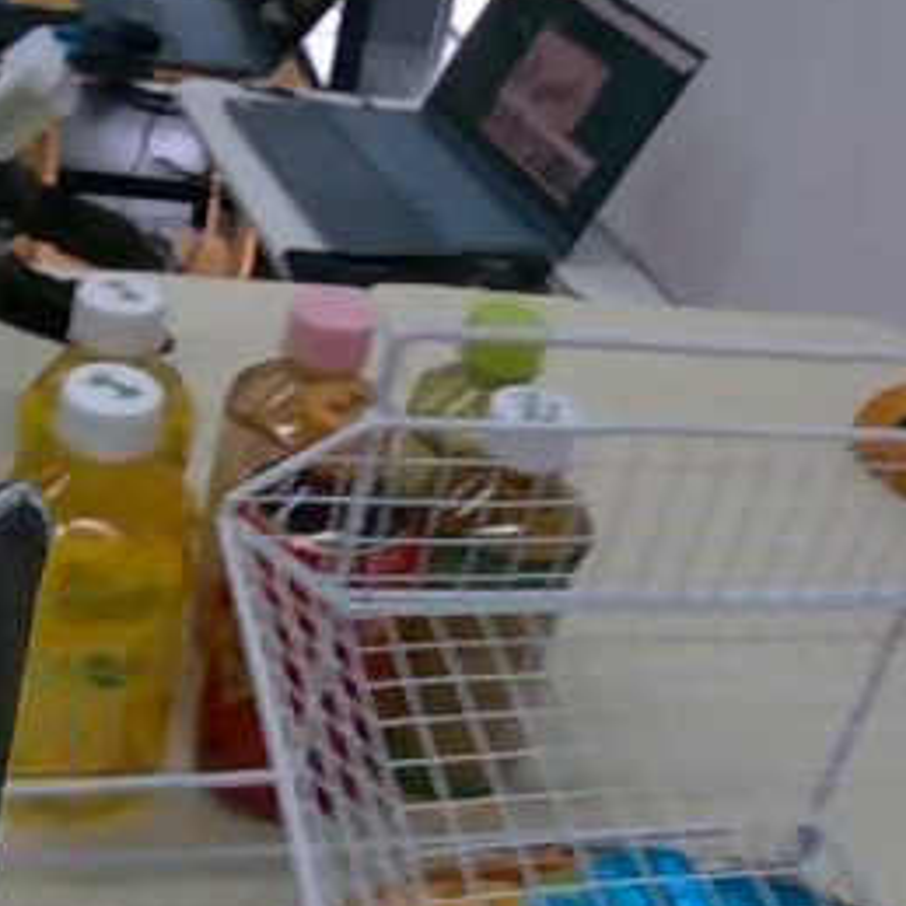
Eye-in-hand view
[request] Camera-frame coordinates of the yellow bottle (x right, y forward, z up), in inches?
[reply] (-3.6, 16.3, -3.1)
